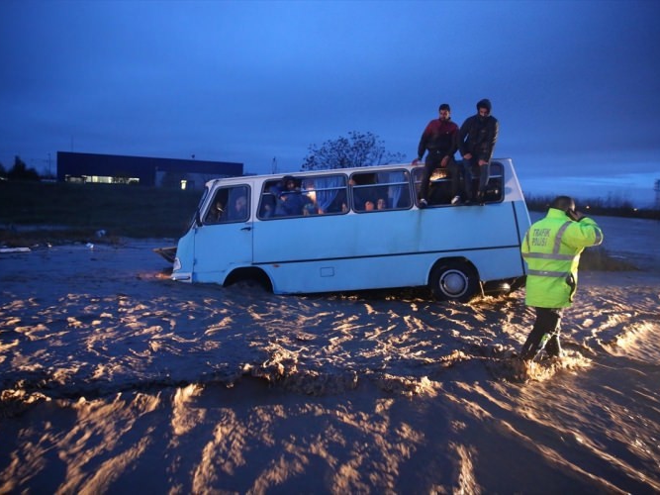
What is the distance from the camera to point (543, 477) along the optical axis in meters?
3.58

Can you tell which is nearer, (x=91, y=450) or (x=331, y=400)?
(x=91, y=450)

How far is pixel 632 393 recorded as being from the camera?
522 centimetres

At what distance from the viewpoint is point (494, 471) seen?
3634 mm

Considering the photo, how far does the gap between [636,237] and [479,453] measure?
2904 centimetres

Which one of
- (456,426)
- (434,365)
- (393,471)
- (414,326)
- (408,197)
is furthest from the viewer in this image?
(408,197)

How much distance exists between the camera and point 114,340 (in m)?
5.83

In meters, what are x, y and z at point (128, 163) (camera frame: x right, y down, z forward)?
(-20.61, -8.54, 53.19)

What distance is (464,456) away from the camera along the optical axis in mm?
3788

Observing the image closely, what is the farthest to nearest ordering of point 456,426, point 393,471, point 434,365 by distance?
point 434,365 → point 456,426 → point 393,471

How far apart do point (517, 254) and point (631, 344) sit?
2.32m

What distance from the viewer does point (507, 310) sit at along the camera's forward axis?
8.79m

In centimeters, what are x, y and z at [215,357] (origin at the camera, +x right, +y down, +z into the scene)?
(-118, 113, 535)

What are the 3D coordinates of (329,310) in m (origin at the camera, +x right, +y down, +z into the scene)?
(-0.02, 0.99, 8.21)

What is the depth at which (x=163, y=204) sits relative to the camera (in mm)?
39214

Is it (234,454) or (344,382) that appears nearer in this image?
(234,454)

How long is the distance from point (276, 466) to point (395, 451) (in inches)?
34.3

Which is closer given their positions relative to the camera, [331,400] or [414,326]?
[331,400]

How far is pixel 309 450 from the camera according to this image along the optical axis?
375 centimetres

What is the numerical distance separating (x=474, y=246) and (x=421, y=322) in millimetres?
2029

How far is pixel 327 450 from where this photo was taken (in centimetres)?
376

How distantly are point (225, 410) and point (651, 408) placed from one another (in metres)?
3.92

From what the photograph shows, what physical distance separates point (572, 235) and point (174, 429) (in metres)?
4.16
